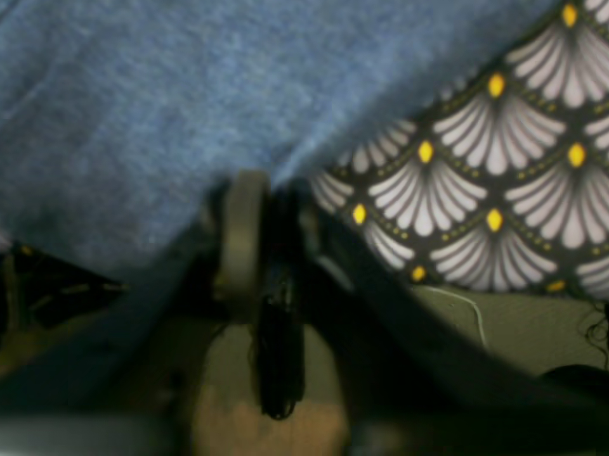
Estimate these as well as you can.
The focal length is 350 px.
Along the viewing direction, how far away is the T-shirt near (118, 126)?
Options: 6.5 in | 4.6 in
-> 4.6 in
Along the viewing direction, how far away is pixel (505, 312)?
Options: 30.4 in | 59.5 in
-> 30.4 in
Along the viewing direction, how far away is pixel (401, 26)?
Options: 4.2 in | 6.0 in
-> 4.2 in
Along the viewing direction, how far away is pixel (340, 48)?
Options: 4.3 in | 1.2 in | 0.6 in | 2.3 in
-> 4.3 in
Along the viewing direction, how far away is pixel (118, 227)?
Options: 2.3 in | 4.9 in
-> 4.9 in
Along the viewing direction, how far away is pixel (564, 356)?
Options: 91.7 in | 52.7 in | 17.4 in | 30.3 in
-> 30.3 in
